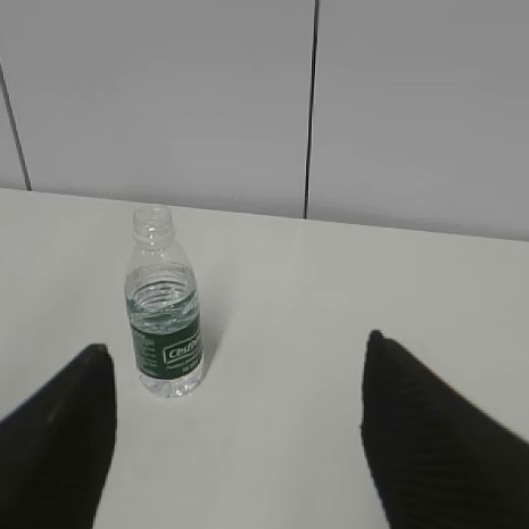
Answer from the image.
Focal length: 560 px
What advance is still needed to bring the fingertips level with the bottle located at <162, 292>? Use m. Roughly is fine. 0.29 m.
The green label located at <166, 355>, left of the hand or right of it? Left.
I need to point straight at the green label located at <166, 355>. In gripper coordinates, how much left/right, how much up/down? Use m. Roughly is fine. Left 0.06 m, down 0.20 m.
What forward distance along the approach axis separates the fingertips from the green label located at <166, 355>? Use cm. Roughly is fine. 29 cm.
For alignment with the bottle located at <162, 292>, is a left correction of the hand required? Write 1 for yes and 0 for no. 1
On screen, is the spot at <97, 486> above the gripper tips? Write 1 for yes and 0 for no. 0.
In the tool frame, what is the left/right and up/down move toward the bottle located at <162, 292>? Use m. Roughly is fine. Left 0.06 m, down 0.14 m.
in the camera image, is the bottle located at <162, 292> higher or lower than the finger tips Higher.
